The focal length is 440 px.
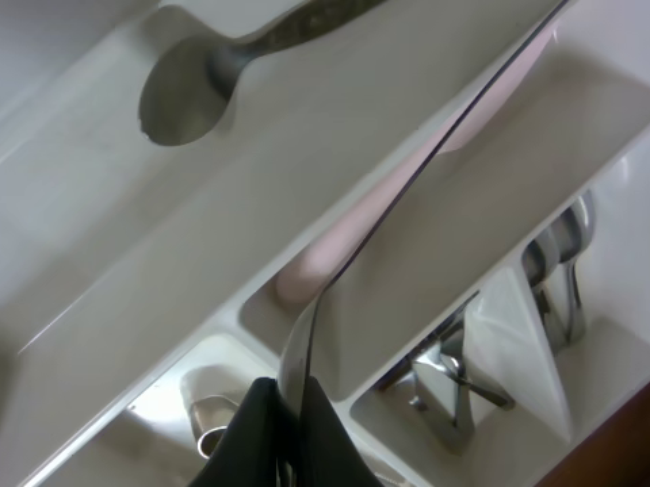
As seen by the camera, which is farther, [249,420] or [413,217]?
[413,217]

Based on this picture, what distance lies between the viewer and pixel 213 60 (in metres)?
0.139

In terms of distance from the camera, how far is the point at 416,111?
13.6cm

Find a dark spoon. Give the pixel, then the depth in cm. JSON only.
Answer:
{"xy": [180, 100], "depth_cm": 13.9}

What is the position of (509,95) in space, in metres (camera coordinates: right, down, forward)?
(0.083, -0.067, 0.205)

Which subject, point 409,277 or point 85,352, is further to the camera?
point 409,277

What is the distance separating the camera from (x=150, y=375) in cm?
12.5

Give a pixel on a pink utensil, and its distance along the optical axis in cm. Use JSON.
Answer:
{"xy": [492, 100], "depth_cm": 19.9}

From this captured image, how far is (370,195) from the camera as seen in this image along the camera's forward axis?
18.8 centimetres

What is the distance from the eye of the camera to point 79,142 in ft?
0.427

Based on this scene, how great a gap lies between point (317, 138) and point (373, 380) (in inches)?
4.02

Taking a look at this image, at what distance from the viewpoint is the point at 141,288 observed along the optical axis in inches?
5.61

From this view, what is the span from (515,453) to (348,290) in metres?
0.257

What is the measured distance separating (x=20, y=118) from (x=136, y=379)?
0.083m

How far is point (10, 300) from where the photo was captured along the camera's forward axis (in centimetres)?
14.0

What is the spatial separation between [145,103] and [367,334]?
124mm

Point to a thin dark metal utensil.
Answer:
(302, 337)

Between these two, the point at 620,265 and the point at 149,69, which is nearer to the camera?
the point at 149,69

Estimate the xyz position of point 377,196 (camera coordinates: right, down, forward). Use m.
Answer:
(0.022, -0.020, 0.191)

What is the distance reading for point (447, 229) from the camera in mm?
200
